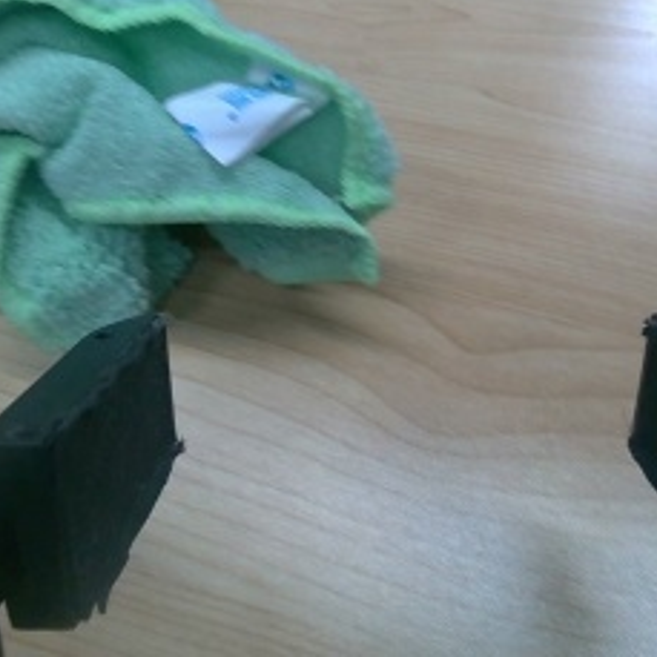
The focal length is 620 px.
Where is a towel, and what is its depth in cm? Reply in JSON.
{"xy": [55, 176], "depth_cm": 14.7}
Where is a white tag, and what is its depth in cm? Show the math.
Location: (233, 116)
Edge pixels: (193, 136), (292, 77)
Size in pixels = √((292 - 193)² + (136 - 77)²) = 115 px
True size ≈ 2.8 cm
Distance from the camera = focal length · true size / size in pixels = 620 · 2.8 / 115 = 15.1 cm
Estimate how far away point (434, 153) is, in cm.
20.5
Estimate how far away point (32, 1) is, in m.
0.143
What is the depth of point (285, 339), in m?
0.166
